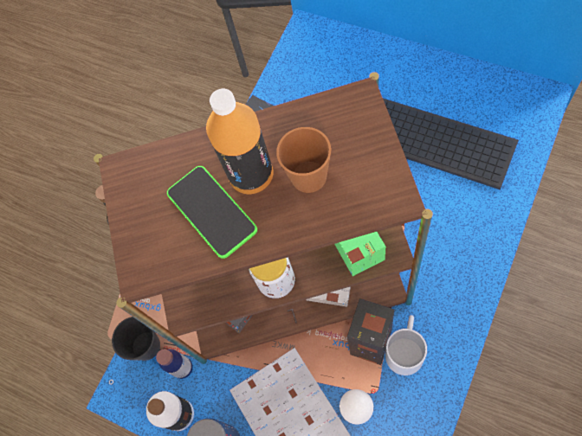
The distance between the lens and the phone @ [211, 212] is 95cm.
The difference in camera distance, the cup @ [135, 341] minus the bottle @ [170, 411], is 19cm.
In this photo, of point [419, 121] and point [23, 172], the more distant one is point [23, 172].
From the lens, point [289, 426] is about 128cm away.
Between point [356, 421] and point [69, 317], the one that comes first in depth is point [356, 421].
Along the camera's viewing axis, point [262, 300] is 115cm out.
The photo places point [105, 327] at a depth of 236cm.
